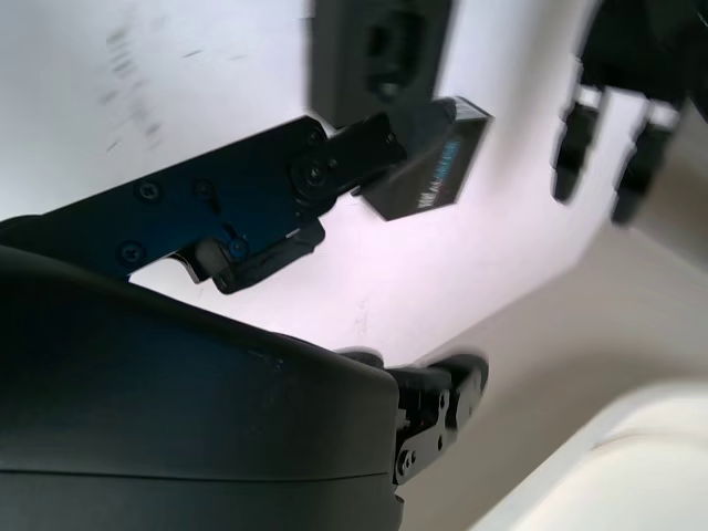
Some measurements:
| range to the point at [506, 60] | 39.5cm |
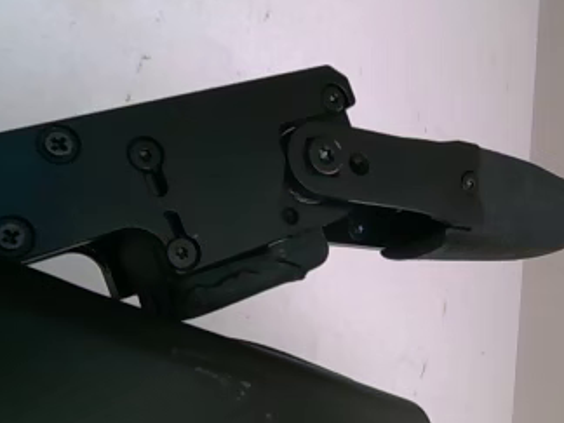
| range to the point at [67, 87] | 20.6cm |
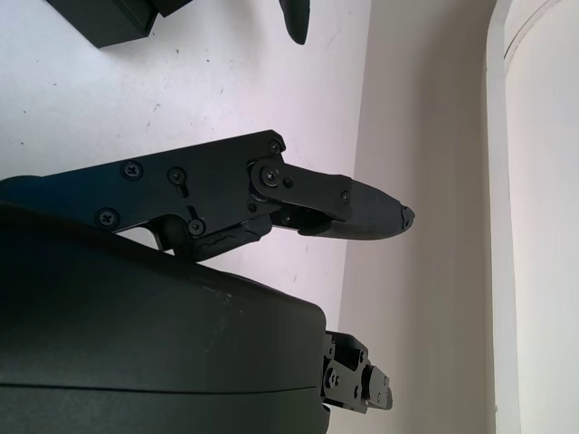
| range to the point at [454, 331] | 62.2cm |
